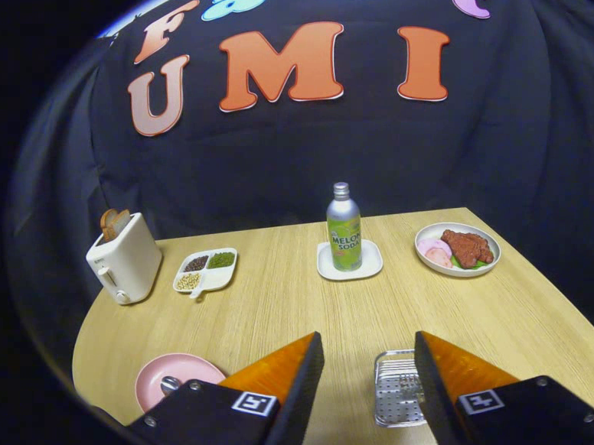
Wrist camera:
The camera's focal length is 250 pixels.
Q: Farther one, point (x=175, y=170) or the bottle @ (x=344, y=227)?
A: Point (x=175, y=170) is farther.
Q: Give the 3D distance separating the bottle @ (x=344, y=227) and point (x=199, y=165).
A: It's about 58.8 centimeters.
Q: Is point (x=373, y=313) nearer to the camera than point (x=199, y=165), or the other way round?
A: Should be point (x=373, y=313).
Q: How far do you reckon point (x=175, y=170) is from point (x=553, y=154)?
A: That's roughly 123.9 centimeters.
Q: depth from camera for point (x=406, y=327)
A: It's about 33.8 centimeters away.
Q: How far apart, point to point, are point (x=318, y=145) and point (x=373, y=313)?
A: Looks like 54.3 centimeters.
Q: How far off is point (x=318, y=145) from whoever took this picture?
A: Roughly 70.4 centimeters.
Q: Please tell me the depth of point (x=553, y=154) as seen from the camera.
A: It's roughly 42.5 centimeters from the lens.
